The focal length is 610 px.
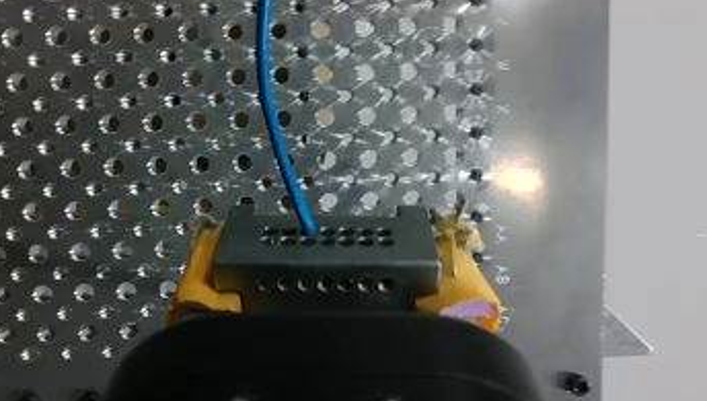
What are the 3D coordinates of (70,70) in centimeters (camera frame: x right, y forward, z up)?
(-12.9, 27.8, 5.9)

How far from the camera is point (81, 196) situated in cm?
28.6

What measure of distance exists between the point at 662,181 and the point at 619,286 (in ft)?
0.190

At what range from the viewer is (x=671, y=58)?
0.314 metres

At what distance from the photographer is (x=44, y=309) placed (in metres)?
0.292

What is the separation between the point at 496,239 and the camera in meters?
0.302

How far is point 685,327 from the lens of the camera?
0.337m

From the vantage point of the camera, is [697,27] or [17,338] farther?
[697,27]

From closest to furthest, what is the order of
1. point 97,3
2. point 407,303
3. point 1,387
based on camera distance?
point 407,303, point 97,3, point 1,387

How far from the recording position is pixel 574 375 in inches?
12.34

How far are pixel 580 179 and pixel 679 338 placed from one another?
11.2cm

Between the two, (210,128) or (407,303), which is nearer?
(407,303)

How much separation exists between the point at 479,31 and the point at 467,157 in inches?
2.27

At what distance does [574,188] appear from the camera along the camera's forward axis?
30.1 cm

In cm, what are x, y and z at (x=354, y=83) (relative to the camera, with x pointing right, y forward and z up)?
(0.0, 28.7, 5.4)

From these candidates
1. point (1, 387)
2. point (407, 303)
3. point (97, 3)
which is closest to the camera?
point (407, 303)

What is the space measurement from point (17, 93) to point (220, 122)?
0.093 m

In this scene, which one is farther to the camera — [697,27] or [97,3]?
[697,27]

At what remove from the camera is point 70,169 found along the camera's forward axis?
28.6 centimetres

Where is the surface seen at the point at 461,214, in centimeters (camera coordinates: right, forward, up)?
(5.2, 29.9, -0.7)

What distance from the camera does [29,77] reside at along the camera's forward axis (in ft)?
0.910

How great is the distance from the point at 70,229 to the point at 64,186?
2.1cm

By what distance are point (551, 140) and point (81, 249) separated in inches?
9.06
